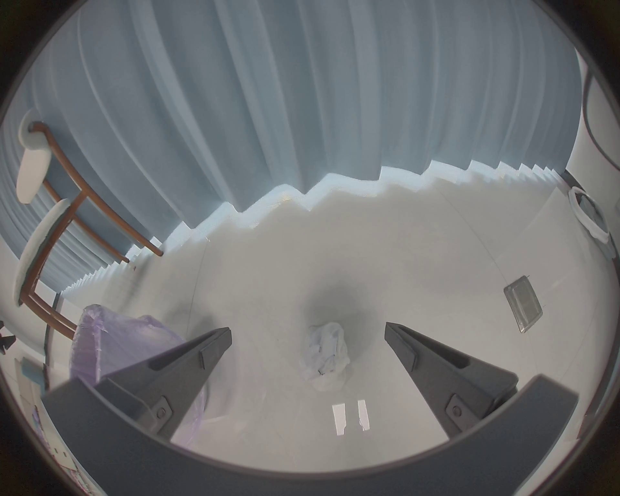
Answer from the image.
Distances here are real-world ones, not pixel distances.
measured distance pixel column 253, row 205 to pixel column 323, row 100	40 centimetres.
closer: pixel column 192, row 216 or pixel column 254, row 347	Pixel column 254, row 347.
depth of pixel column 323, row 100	35 centimetres.
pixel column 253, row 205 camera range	57 centimetres.
